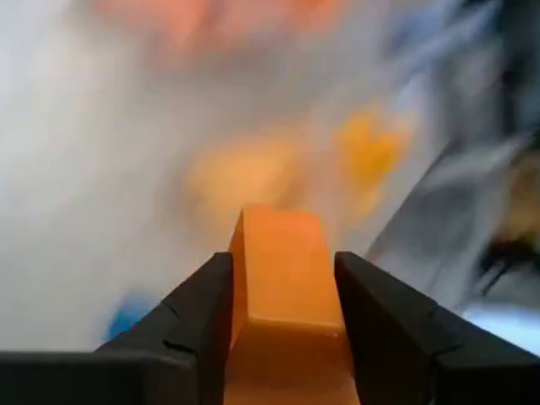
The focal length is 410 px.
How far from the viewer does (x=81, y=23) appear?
25.0cm

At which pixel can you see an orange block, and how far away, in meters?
(280, 285), 0.088 meters

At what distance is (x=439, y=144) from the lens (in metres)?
0.728

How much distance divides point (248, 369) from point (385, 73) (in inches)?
22.07

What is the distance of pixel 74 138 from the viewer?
0.249 metres

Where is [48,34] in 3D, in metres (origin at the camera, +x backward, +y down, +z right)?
(-0.235, -0.103, -0.136)

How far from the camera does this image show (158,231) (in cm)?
30.0

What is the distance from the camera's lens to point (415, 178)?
25.88 inches

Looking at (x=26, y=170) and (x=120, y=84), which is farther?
(x=120, y=84)

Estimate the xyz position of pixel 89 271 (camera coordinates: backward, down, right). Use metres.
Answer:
(-0.259, 0.046, -0.120)

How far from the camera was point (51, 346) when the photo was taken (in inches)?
9.53

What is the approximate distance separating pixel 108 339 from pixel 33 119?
0.503 ft

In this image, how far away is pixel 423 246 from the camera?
689 millimetres

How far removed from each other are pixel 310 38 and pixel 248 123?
0.145 meters

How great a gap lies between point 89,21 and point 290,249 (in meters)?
0.237

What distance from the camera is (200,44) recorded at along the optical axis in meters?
0.324

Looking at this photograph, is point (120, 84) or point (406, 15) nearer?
point (120, 84)

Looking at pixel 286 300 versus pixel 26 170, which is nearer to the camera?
pixel 286 300
